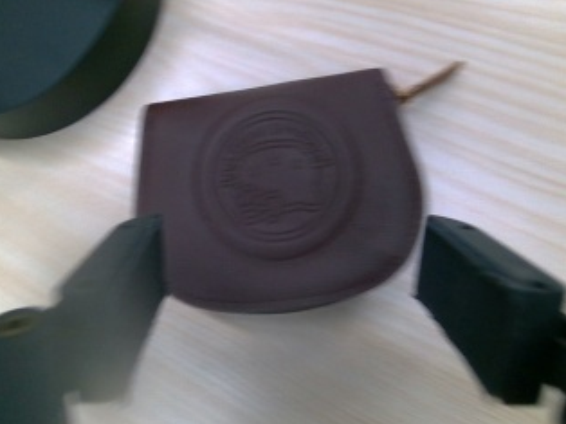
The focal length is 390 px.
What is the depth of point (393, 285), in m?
0.16
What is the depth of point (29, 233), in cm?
18.5
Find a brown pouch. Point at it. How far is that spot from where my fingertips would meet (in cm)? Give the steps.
Where the fingertips would meet: pixel (286, 237), depth ≈ 11.2 cm
Brown pouch: pixel (280, 183), depth ≈ 14.2 cm
Ahead = object depth - fingertip depth = 14.2 - 11.2 = 3.0 cm
Right of the fingertips ≈ 0.0 cm
Down from the fingertips ≈ -1.8 cm
Straight-line distance = √(ahead² + right² + down²) = √(3.0² + 0.0² + (-1.8)²) = 3.5 cm
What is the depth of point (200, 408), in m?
0.16
